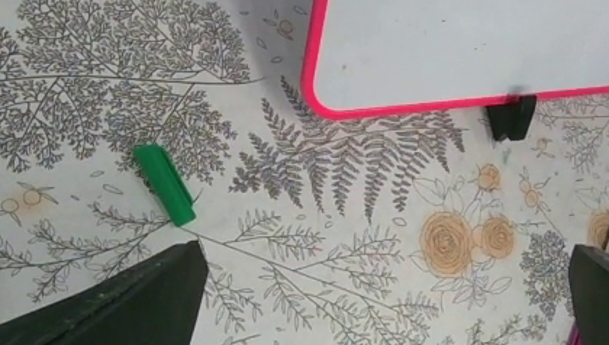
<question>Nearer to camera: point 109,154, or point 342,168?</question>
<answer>Point 109,154.</answer>
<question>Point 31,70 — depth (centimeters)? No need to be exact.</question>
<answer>30 cm.</answer>
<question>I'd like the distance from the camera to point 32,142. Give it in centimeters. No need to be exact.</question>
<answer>29 cm.</answer>
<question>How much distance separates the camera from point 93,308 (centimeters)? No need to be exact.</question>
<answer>11 cm.</answer>
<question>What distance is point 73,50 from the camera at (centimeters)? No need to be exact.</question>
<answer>31 cm.</answer>
